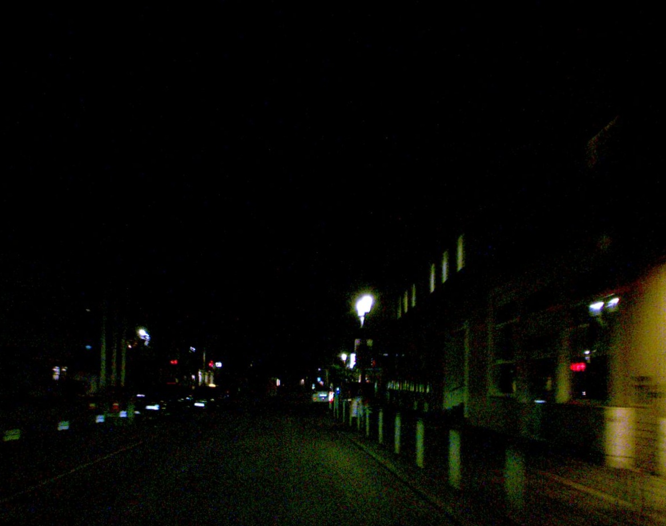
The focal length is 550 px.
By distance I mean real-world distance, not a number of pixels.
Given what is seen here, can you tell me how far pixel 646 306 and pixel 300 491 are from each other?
668 cm

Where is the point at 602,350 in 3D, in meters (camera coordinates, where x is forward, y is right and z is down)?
(11.56, 5.30, 1.79)

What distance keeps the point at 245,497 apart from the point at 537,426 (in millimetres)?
10203

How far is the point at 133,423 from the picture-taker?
18254 mm

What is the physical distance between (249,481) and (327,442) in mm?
6138

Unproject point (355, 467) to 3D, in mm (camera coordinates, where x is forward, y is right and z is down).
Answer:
(9775, 406, 3688)

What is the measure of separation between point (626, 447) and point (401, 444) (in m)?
5.06

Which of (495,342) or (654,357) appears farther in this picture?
(495,342)

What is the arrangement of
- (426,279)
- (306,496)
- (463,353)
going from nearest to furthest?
(306,496)
(463,353)
(426,279)

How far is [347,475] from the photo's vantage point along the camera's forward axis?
28.8 feet

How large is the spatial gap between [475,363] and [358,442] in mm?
7327

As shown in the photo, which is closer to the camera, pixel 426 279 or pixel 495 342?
pixel 495 342

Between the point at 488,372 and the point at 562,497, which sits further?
the point at 488,372

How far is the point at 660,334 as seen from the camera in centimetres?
951

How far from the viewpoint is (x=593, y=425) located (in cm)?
1069

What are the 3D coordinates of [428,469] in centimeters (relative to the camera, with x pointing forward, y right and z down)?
(939, 166, 354)

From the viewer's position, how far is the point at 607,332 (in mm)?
11546

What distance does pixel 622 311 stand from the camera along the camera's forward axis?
1071cm

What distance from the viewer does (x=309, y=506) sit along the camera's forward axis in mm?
6396

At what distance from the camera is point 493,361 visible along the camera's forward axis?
58.1 ft

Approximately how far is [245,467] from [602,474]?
5.96m

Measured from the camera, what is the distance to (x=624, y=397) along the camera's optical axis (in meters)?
10.3

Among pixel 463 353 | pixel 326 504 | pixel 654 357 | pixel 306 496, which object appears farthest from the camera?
pixel 463 353
